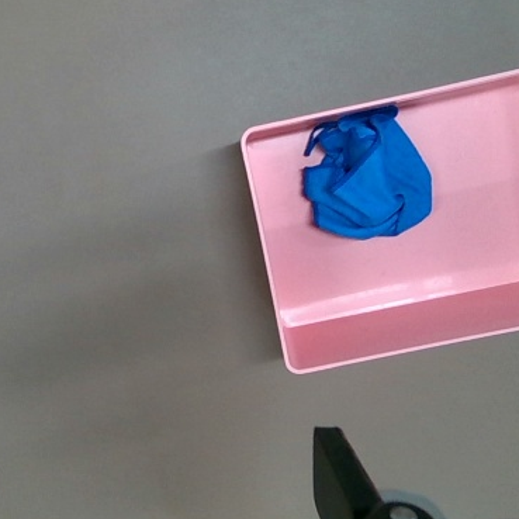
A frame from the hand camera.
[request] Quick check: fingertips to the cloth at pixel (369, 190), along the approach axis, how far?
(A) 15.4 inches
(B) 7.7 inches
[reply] A
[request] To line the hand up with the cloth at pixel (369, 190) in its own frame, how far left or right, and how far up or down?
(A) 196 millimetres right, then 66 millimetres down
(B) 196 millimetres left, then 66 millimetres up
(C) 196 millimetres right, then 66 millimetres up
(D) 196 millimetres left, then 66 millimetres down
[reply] C
